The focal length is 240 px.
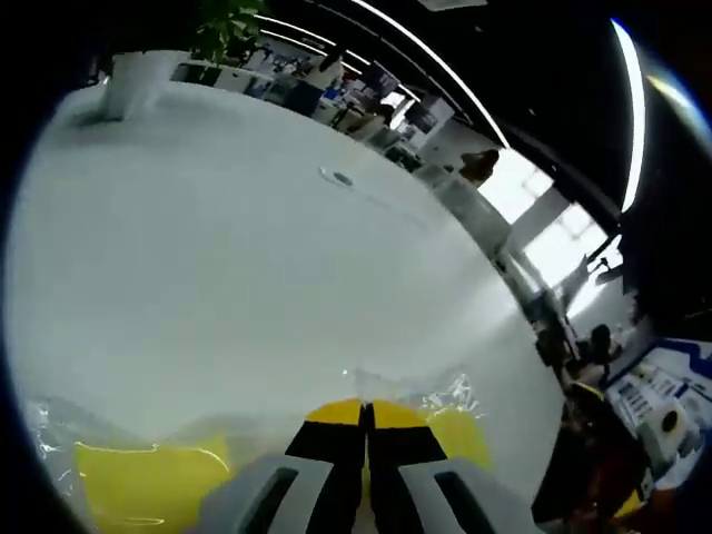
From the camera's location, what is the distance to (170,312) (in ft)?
0.333

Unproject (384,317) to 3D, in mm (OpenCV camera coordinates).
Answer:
(15, 25, 220)

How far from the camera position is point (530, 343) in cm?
53.7

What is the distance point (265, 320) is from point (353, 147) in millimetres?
753

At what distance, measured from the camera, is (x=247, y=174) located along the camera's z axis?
0.233 metres

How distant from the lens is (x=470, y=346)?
0.955 ft

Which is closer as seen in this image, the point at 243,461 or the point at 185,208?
the point at 243,461

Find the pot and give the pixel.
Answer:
[138,78]

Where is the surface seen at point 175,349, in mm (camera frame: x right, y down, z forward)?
(-104, 31, 93)

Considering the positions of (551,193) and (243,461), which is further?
(551,193)

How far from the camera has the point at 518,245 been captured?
3893 millimetres

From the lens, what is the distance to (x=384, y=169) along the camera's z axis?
714 mm

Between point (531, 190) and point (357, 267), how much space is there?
519.9cm

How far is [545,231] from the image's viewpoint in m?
3.505

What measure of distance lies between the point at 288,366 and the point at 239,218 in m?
0.139

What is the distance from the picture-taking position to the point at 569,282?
69.1cm

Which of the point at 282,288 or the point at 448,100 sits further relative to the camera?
the point at 448,100

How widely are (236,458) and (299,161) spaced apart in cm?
40.4
